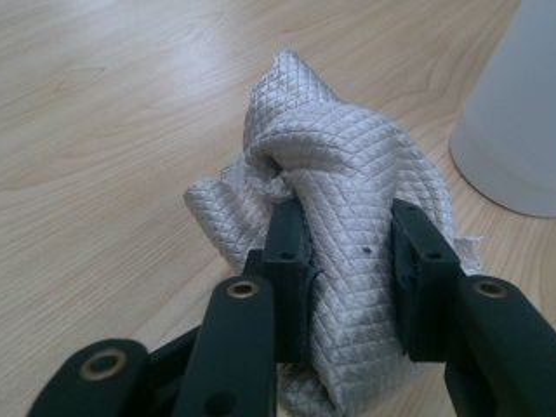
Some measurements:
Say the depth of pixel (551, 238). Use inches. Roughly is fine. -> about 7 in
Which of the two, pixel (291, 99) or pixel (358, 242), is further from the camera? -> pixel (291, 99)
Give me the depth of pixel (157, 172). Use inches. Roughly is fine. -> about 8 in
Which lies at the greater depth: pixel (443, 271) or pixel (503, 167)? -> pixel (503, 167)
